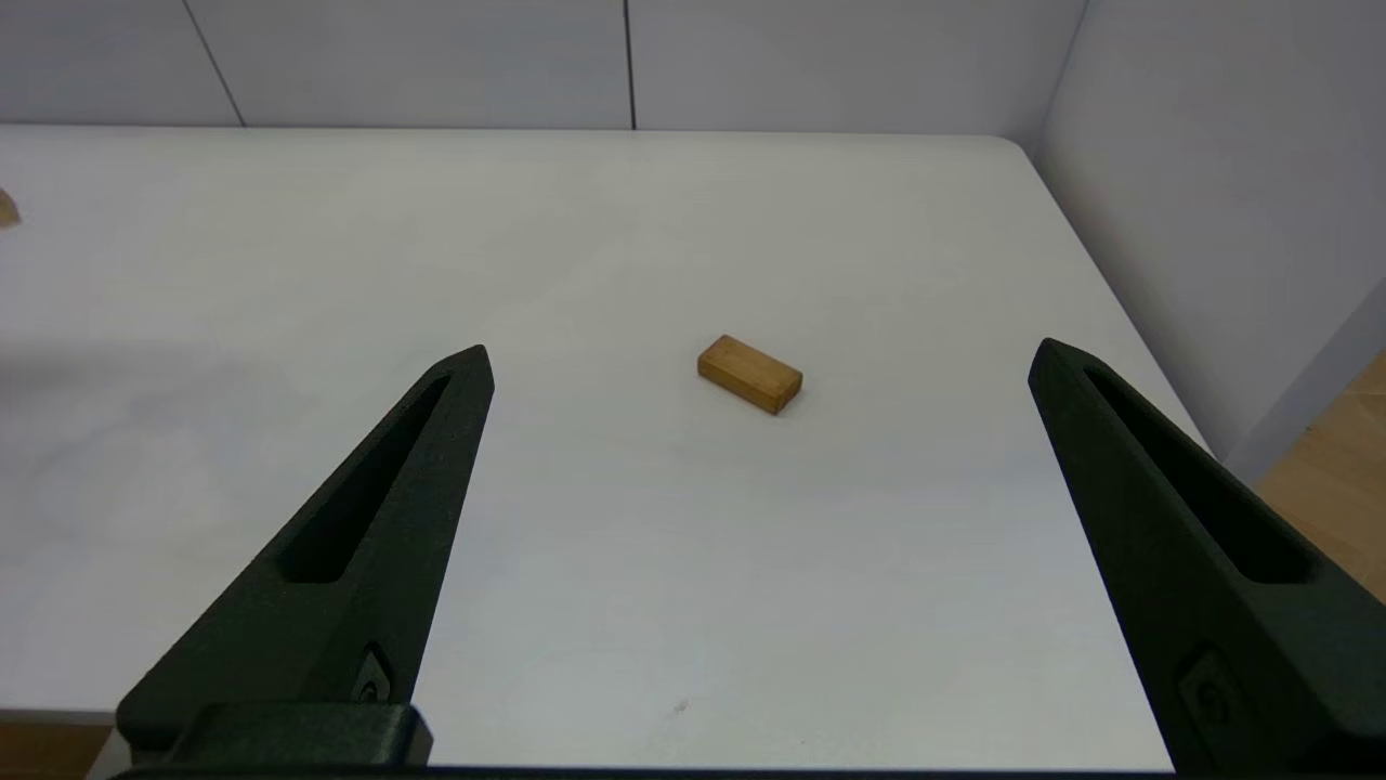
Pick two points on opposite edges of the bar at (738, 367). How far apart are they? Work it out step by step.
Physical size ≈ 6.4 cm
Edge pixels: (705, 349), (793, 397)
Apparent size = √((793 - 705)² + (397 - 349)²) = 100 px
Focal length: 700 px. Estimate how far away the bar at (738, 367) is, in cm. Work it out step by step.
Distance = focal length · physical size / apparent size = 700 · 6.4 / 100 = 44.8 cm
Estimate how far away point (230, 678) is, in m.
0.065
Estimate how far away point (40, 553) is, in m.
0.354
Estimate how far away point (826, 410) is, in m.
0.429
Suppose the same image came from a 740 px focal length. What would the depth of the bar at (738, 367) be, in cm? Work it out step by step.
Distance = focal length · physical size / apparent size = 740 · 6.4 / 100 = 47.4 cm
